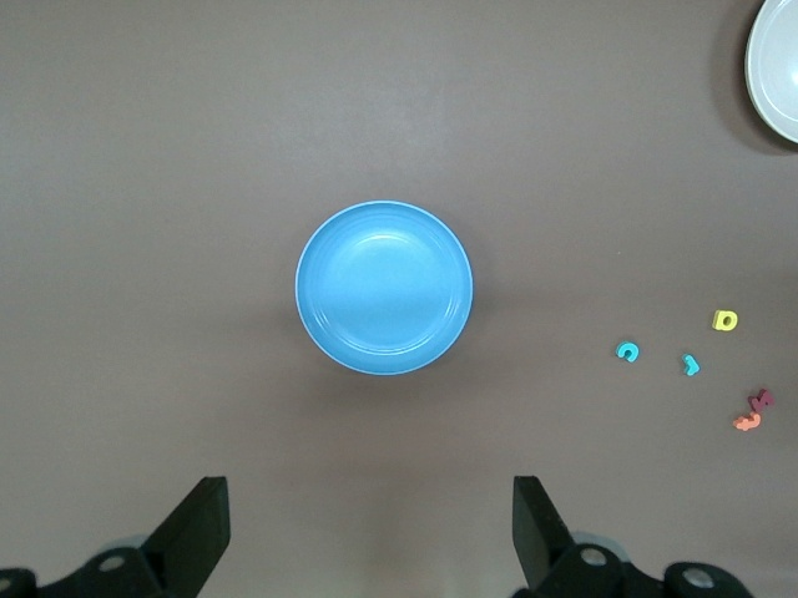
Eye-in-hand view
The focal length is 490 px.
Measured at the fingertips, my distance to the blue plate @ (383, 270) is 40.0 cm.
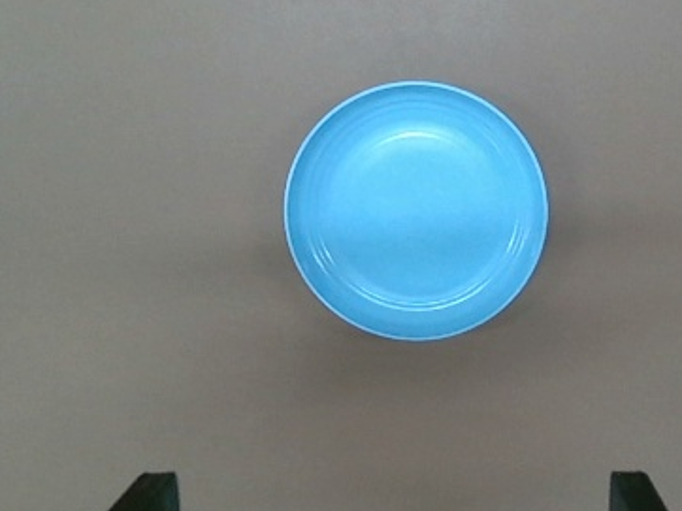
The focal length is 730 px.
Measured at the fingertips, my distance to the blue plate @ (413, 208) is 40.6 cm.
